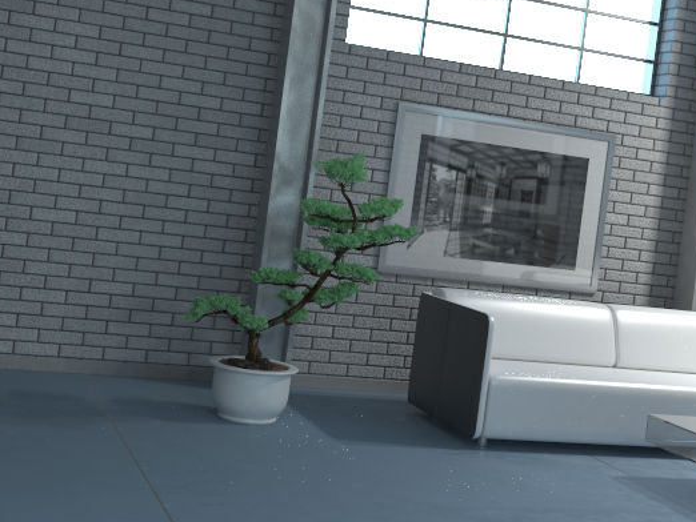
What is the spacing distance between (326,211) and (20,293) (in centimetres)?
187

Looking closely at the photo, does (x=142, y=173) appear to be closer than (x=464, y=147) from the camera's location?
Yes

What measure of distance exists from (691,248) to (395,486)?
3.37 metres

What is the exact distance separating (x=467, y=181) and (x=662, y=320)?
1.39m

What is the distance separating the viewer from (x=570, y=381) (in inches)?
233

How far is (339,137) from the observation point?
682 centimetres

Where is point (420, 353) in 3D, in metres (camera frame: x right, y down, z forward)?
(0.39, 0.50, 6.43)

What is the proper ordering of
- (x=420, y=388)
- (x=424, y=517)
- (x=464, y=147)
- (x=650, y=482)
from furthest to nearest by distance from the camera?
1. (x=464, y=147)
2. (x=420, y=388)
3. (x=650, y=482)
4. (x=424, y=517)

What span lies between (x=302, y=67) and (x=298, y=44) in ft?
0.41

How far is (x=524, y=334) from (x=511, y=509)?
1807 millimetres

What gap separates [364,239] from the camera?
555cm

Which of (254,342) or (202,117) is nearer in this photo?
(254,342)

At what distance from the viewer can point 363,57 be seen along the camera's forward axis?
22.4ft

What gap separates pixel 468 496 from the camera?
4887mm

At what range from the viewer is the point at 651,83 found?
25.1 feet

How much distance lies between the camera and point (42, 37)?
6225 millimetres

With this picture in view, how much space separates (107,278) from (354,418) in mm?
1548

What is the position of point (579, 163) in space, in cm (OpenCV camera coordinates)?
(145, -61, 734)

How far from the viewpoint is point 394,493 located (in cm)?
478

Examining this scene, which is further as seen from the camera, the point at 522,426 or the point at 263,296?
the point at 263,296

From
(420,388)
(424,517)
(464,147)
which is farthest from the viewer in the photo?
(464,147)

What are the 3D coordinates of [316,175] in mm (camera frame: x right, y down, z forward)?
(-180, -497, 6804)

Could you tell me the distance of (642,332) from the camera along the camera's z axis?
6718 millimetres
